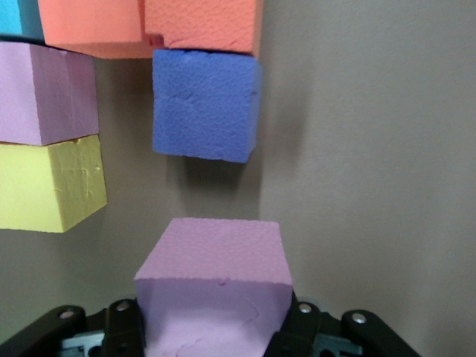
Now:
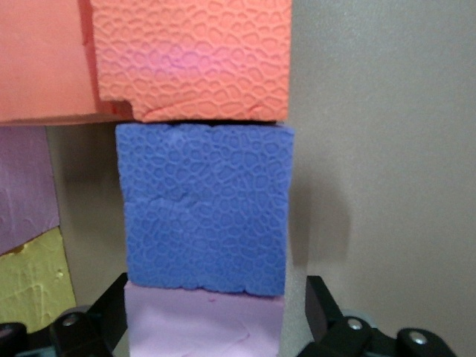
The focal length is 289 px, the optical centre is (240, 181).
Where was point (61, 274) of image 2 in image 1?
[98, 169]
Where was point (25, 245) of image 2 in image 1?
[79, 139]
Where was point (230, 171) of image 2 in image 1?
[218, 81]
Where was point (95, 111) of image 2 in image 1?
[141, 40]
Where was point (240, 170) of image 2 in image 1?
[224, 81]
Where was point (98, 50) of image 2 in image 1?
[146, 2]
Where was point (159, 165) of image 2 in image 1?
[177, 76]
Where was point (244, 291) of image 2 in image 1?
[222, 158]
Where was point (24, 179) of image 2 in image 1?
[81, 94]
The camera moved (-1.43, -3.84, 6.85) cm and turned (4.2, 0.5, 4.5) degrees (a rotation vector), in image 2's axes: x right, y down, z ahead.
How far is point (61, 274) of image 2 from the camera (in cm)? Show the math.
In image 1: (98, 169)
Lens distortion: small
Without the rotation = (98, 169) rotated by (-4.2, -0.5, -4.5) degrees = (95, 202)
Parallax in y = 202 − 274 = -72 px
Pixels from centre = 202 − 181 = 21 px
Depth = (focal length × move down − pixels from centre × move ahead) ÷ parallax = (289 × (-3.84) − 21 × 6.85) ÷ (-72) = (-1109.76 − 143.85) ÷ (-72) = -1253.61 ÷ (-72) = 17.4 cm
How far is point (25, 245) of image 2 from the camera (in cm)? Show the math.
In image 1: (79, 139)
Lens distortion: small
Without the rotation = (79, 139) rotated by (-4.2, -0.5, -4.5) degrees = (75, 173)
Parallax in y = 173 − 245 = -72 px
Pixels from centre = 173 − 181 = -8 px
Depth = (focal length × move down − pixels from centre × move ahead) ÷ parallax = (289 × (-3.84) − (-8) × 6.85) ÷ (-72) = (-1109.76 − (-54.8)) ÷ (-72) = -1054.96 ÷ (-72) = 14.7 cm
